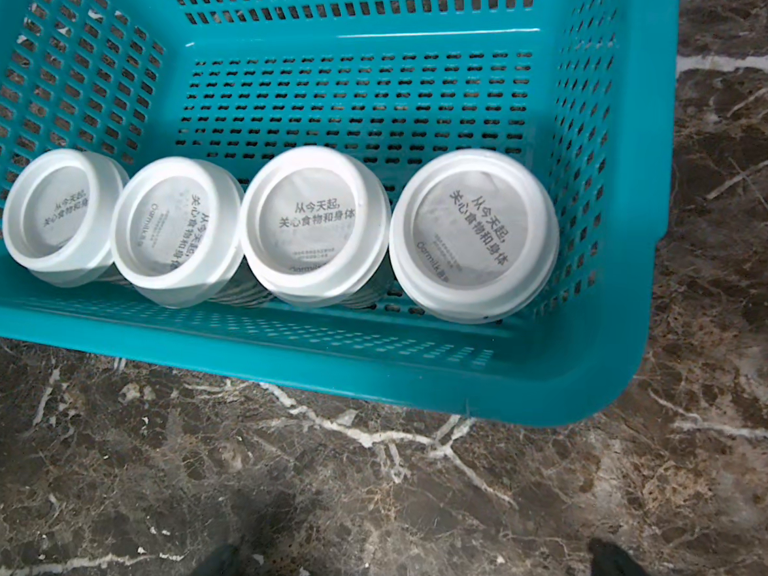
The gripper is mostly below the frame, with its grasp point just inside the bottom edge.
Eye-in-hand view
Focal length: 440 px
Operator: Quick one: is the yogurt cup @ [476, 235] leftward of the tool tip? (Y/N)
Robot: N.
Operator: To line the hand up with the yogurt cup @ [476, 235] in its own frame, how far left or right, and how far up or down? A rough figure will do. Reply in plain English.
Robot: The alignment correction needed for the yogurt cup @ [476, 235] in the gripper frame is 3 centimetres to the right and 3 centimetres up.
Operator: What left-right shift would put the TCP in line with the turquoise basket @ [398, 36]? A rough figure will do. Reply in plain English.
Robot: The lateral offset of the turquoise basket @ [398, 36] from the gripper fingertips is 1 centimetre to the left.
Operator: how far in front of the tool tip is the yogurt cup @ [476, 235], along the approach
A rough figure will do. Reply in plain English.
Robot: Depth-wise, along the approach, the yogurt cup @ [476, 235] lies in front of the fingers by 12 centimetres.
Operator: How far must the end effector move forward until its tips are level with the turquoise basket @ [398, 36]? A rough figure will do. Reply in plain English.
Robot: The forward offset of the turquoise basket @ [398, 36] from the gripper's fingertips along the approach axis is 29 centimetres.
